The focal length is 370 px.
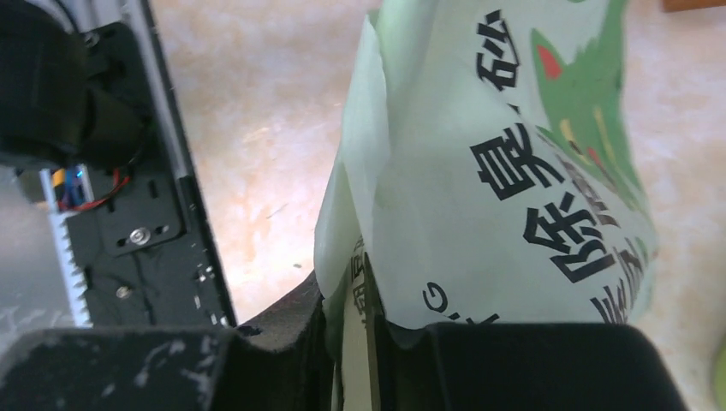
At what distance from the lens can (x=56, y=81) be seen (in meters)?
0.20

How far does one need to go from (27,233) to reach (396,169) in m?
0.38

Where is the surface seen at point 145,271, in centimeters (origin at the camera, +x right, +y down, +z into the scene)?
(-18.4, 5.4, 31.1)

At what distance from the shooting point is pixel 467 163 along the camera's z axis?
105 millimetres

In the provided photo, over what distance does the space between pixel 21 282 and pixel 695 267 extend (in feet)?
1.82

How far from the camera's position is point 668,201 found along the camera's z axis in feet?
0.93

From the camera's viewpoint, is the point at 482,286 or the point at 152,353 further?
the point at 482,286

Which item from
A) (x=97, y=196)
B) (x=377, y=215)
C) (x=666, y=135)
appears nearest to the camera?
(x=377, y=215)

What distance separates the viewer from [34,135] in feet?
0.64

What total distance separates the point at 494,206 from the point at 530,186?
1.4 centimetres

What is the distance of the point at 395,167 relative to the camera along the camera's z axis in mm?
97

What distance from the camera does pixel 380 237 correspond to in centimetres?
9.1

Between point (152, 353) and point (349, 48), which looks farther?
point (349, 48)

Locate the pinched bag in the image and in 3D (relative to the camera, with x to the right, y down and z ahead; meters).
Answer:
[514, 171], at (0.044, -0.011, 0.107)

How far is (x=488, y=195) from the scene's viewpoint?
0.338 ft

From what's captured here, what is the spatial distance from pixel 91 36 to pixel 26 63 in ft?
0.54

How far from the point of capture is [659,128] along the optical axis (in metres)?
0.29

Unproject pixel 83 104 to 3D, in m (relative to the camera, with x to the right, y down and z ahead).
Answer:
(-0.171, -0.064, 0.224)
